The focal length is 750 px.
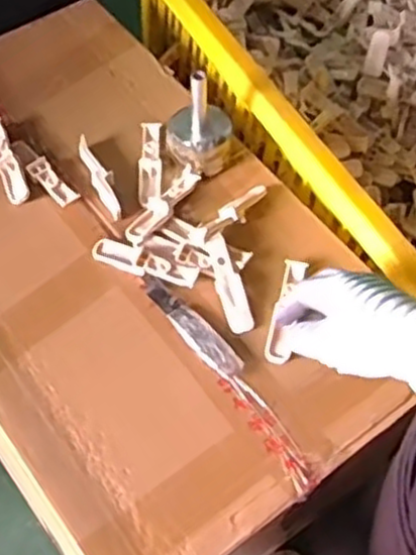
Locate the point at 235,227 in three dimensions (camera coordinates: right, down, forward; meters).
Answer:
(0.026, -0.047, 0.703)

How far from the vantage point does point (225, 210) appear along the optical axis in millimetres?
707

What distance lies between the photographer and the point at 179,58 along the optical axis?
0.917 m

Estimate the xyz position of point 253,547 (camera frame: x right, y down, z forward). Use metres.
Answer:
(0.048, 0.283, 0.785)

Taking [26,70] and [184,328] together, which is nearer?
[184,328]

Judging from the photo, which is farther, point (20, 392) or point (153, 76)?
point (153, 76)

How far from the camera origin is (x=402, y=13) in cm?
100.6

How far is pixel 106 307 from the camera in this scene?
2.184 ft

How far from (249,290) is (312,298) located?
0.368 ft

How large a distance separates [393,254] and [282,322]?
112 mm

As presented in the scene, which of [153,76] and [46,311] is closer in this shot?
[46,311]

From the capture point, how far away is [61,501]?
1.857 ft

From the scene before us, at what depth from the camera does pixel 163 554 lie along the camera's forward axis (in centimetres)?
55.7

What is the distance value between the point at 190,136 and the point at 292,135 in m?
0.097

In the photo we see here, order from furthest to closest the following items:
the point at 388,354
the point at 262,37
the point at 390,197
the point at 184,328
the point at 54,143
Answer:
the point at 262,37
the point at 390,197
the point at 54,143
the point at 184,328
the point at 388,354

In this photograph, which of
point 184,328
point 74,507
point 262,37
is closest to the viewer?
point 74,507

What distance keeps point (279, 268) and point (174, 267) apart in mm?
97

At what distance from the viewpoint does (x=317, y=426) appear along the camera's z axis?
62.1 centimetres

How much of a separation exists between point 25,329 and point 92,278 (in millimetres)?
77

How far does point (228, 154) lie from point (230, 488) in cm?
32.5

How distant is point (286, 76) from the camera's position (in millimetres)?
891

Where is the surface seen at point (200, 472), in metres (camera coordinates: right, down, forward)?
(-0.006, 0.156, 0.598)

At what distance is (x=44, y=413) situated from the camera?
604 mm
